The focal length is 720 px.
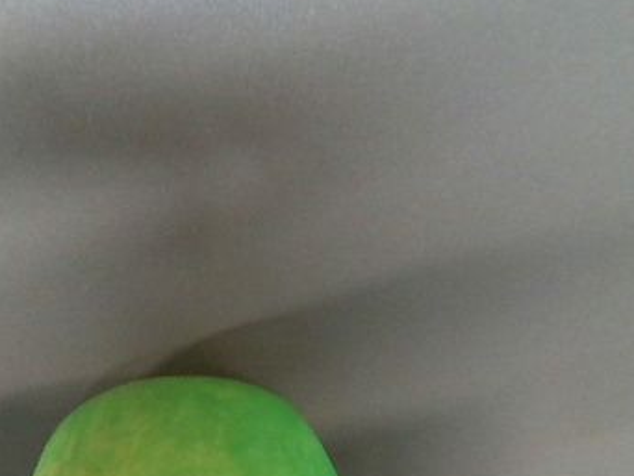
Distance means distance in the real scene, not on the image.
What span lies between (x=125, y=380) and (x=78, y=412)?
0.79 inches

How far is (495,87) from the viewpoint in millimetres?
168

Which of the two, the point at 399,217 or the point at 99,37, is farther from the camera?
the point at 399,217

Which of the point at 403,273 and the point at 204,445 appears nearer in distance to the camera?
the point at 204,445

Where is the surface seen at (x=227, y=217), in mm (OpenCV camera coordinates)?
(-21, -5, 169)

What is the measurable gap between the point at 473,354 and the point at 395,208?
46mm

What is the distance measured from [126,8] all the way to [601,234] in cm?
12.3

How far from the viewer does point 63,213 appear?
163 mm

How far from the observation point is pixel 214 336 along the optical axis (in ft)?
0.586

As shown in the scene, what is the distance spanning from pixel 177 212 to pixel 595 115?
0.323 ft

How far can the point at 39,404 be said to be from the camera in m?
0.178

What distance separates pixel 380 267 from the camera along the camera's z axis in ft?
0.586

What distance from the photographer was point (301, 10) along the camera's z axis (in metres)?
0.157

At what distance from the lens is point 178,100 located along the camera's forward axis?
0.159 m

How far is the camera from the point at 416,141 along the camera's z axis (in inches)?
6.68

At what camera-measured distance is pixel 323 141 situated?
167 millimetres

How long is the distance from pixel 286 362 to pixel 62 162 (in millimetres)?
74

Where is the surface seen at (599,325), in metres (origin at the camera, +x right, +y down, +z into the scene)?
(0.072, 0.023, 0.192)

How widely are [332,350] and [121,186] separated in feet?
0.221

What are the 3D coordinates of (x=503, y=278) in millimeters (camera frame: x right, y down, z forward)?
(46, 10, 184)

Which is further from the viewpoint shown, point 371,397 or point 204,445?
point 371,397
